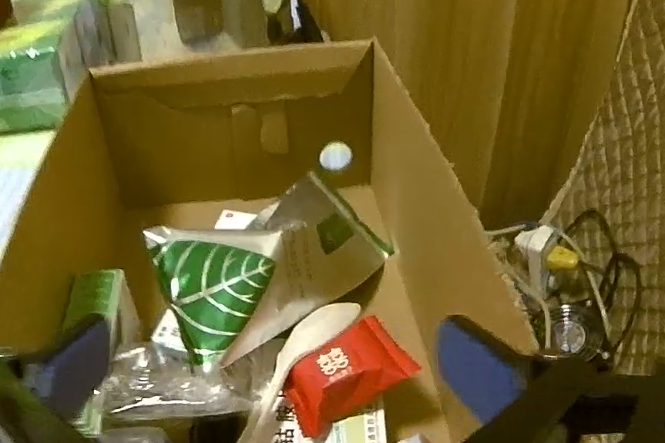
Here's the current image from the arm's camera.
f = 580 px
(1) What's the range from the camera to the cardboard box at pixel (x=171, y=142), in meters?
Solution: 0.439 meters
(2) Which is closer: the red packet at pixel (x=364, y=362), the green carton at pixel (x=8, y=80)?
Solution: The red packet
